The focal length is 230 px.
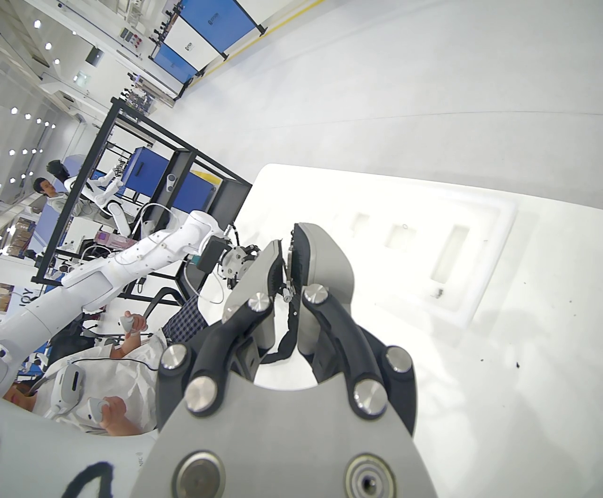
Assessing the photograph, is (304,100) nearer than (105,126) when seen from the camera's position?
No

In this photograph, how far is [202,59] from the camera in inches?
174.31

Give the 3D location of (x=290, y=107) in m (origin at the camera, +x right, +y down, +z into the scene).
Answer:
(-0.030, -1.232, 2.100)

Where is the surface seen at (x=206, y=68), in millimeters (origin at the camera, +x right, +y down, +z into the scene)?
(-1920, -3740, 4824)

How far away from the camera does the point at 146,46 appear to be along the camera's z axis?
444.2cm

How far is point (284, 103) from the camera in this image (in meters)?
2.19

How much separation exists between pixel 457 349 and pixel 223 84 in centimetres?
473.2

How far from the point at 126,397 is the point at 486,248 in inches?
43.59

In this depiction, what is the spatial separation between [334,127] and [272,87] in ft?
4.51

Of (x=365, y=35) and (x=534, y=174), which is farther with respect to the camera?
(x=365, y=35)

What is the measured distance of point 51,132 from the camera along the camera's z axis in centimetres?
455.6

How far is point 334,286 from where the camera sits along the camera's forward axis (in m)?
0.10

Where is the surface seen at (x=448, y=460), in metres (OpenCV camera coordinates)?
(0.224, 0.320, 0.284)

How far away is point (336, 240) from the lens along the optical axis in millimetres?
499

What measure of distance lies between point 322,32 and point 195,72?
3.94 m

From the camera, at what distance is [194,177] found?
218.6 cm

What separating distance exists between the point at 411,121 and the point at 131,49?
20.024ft

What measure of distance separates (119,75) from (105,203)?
13.800ft

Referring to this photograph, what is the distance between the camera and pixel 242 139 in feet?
8.33

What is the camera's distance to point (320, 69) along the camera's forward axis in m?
1.98

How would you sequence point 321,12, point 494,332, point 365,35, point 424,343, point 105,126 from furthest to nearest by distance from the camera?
point 321,12
point 365,35
point 105,126
point 424,343
point 494,332

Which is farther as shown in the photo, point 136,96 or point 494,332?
point 136,96

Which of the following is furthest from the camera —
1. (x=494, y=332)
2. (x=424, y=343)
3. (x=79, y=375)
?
(x=79, y=375)
